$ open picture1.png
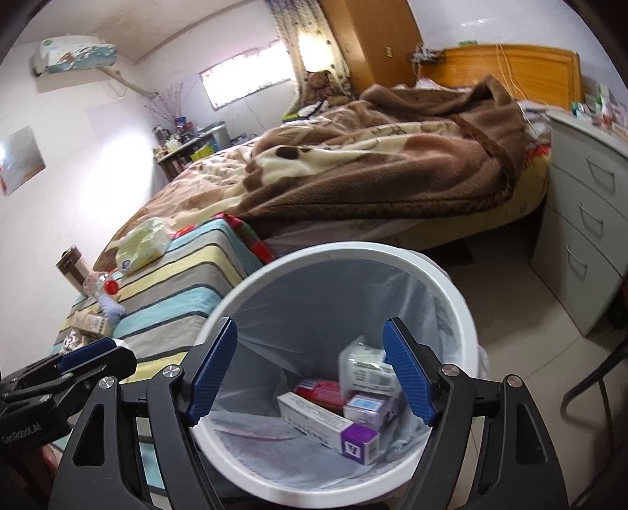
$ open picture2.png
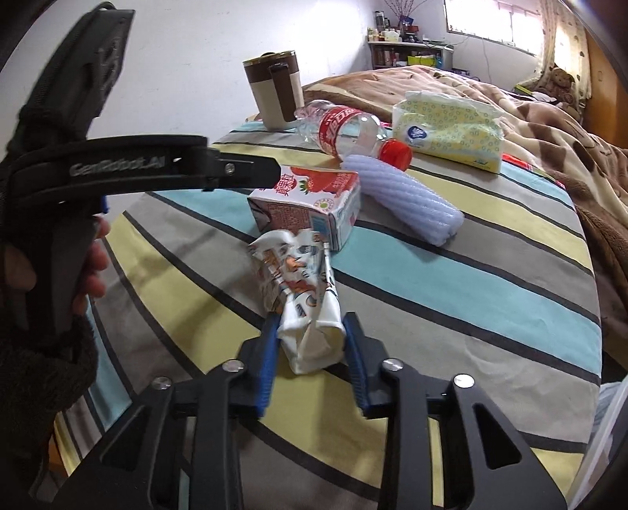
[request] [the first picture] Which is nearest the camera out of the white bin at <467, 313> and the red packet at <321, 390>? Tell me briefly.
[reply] I'd say the white bin.
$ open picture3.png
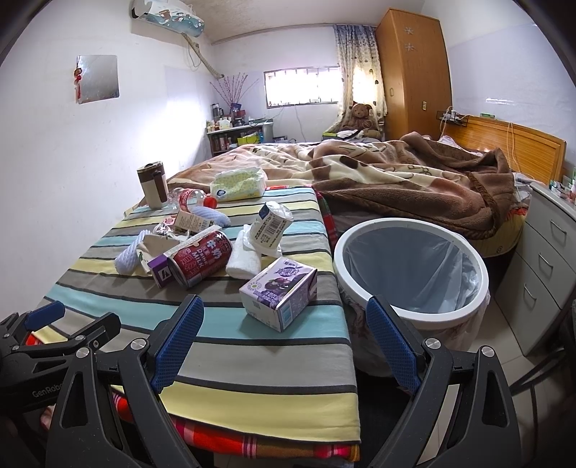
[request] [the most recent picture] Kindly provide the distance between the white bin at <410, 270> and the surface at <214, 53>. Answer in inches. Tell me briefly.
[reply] roughly 130.7 in
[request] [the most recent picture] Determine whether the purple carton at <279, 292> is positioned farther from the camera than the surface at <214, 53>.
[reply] no
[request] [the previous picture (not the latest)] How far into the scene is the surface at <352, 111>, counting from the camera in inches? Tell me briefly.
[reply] Looks like 8.1 in.
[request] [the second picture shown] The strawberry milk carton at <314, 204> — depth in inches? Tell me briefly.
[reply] Estimated at 6.0 in.
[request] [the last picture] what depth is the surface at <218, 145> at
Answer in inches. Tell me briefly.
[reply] Roughly 97.4 in from the viewpoint.
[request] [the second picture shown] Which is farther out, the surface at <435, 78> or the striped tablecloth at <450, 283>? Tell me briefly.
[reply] I'd go with the surface at <435, 78>.
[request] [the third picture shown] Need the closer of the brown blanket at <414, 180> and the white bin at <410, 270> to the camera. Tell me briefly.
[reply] The white bin is closest.
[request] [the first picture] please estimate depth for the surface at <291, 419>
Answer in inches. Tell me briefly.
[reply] Depth: 9.2 in.
